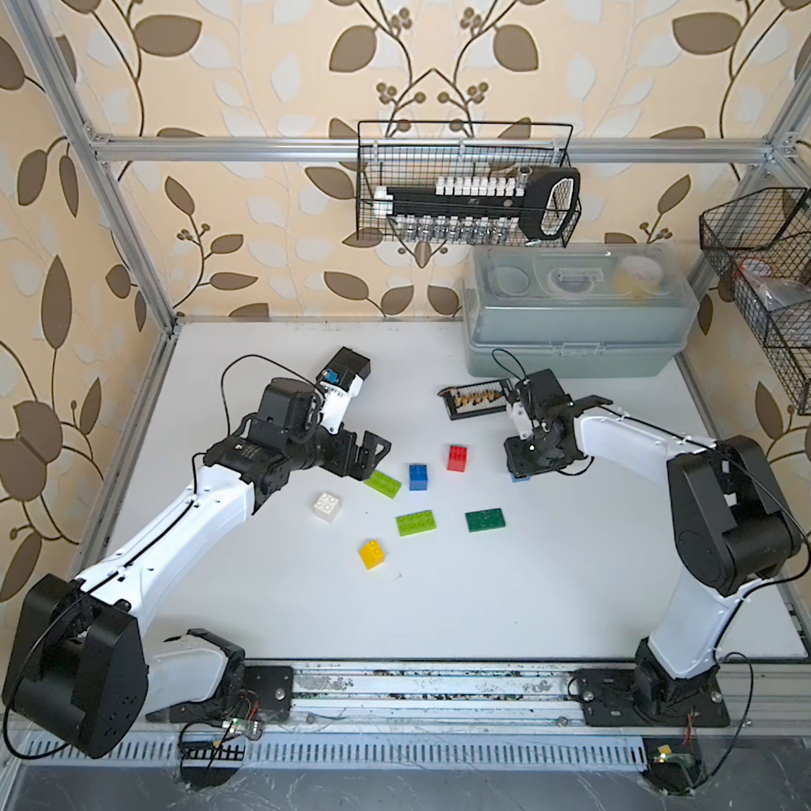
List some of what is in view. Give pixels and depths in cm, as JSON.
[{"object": "yellow lego brick", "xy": [371, 550], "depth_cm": 86.9}, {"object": "white lego brick", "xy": [326, 506], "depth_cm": 90.4}, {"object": "lime lego brick", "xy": [415, 523], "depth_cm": 91.6}]
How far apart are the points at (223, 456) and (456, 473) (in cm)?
49.2
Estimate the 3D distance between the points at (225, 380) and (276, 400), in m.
0.09
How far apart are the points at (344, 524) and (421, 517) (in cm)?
13.5
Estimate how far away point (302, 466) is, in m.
0.70
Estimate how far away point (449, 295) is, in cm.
121.1
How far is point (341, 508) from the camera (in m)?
0.94
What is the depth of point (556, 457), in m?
0.81
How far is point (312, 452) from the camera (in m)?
0.70
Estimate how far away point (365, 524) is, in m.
0.92
